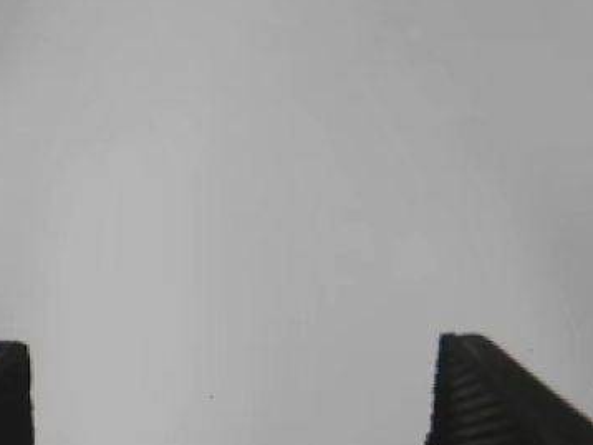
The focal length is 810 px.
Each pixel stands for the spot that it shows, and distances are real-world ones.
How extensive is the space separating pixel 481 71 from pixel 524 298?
0.17 m

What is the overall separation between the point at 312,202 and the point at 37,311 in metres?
0.16

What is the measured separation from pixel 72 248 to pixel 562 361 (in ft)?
0.82

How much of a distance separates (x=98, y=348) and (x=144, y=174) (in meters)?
0.11

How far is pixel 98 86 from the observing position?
485 millimetres

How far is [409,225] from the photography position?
1.453 ft

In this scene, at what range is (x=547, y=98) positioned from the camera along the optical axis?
0.51m

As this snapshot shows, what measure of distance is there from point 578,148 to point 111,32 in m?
0.29

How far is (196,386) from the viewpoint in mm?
375

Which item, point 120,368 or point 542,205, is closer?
point 120,368

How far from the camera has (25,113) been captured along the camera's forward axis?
467 mm

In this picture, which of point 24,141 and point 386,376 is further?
point 24,141

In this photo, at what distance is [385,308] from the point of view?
410mm

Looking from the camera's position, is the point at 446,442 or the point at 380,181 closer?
the point at 446,442

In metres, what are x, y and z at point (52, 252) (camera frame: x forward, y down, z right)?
(0.411, 0.015, -0.125)

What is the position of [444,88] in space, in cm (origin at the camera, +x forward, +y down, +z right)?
(51.0, -8.3, 9.1)

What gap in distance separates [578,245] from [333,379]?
0.521 feet

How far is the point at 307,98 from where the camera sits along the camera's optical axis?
0.49m

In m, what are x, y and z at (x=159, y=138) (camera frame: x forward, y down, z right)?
(0.465, -0.049, -0.079)

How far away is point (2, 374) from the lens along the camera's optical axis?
10.2 cm

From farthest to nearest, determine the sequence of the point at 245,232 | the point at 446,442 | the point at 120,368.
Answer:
the point at 245,232
the point at 120,368
the point at 446,442

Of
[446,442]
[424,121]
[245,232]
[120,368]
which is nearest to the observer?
[446,442]

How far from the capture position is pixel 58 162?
44.7cm
